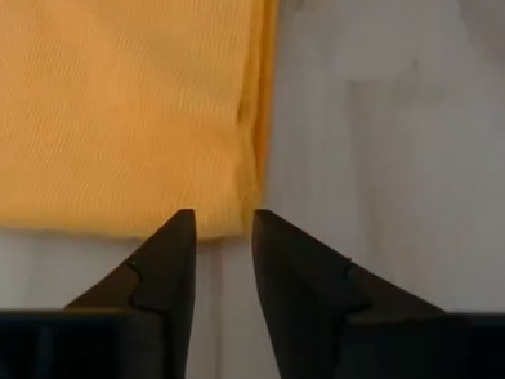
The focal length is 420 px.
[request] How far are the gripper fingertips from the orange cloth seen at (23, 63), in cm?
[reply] 12.9
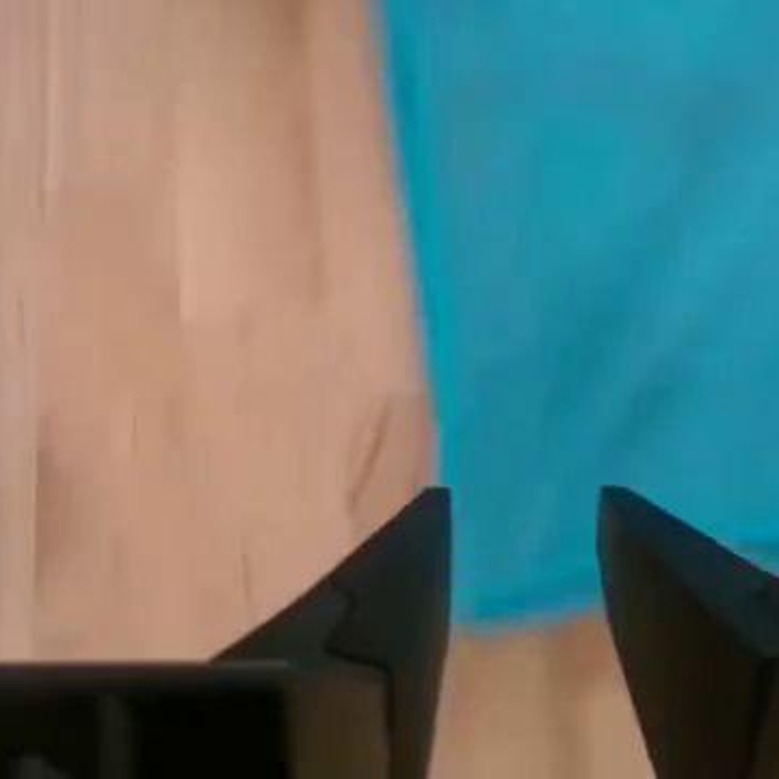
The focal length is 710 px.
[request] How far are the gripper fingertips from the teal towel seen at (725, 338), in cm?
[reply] 9.2
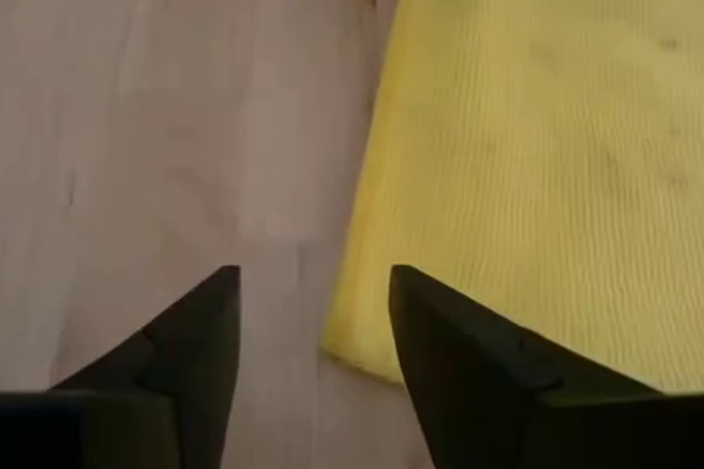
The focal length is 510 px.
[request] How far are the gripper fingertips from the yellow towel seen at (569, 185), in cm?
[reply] 9.1
